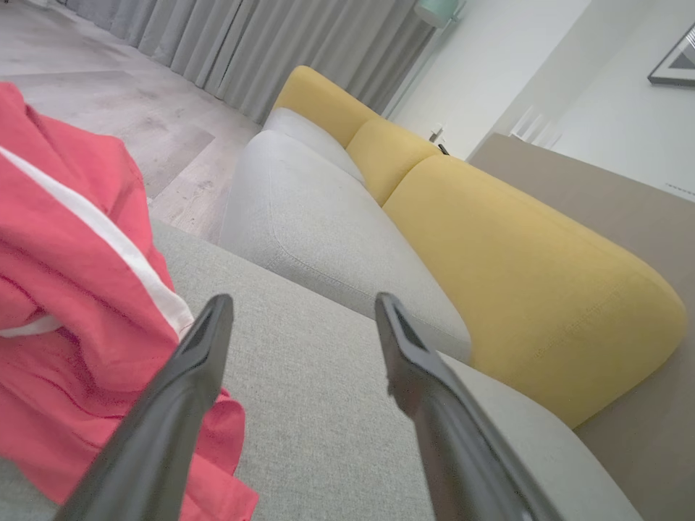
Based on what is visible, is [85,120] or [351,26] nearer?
[85,120]

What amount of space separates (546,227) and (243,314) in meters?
0.860

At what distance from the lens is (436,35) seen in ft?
10.587

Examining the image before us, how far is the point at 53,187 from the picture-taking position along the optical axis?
0.452ft

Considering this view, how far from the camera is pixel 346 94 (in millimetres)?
2706

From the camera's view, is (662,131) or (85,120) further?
(662,131)

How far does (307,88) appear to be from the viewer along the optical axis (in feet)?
8.456

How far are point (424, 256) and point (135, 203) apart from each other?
1.080 metres

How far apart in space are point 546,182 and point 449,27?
7.588 ft

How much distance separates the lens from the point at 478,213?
1.135 m

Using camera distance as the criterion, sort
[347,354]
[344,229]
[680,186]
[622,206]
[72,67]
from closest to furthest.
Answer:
[347,354]
[344,229]
[622,206]
[680,186]
[72,67]

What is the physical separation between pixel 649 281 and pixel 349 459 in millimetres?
770

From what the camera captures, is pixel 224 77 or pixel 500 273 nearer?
pixel 500 273

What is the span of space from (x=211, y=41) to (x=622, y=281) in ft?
11.236

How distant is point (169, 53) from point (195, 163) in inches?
82.44

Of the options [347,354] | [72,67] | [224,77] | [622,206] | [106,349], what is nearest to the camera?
[106,349]

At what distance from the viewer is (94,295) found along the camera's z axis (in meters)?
0.145

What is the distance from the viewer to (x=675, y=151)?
4.446ft

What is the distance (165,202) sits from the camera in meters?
1.130

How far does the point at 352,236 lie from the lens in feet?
2.588

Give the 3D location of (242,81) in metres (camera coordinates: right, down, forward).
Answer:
(-0.960, -1.637, 3.174)

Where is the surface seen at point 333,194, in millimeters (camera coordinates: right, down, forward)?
(-42, -184, 1000)

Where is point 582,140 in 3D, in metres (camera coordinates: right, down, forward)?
(1.055, -0.544, 1.729)
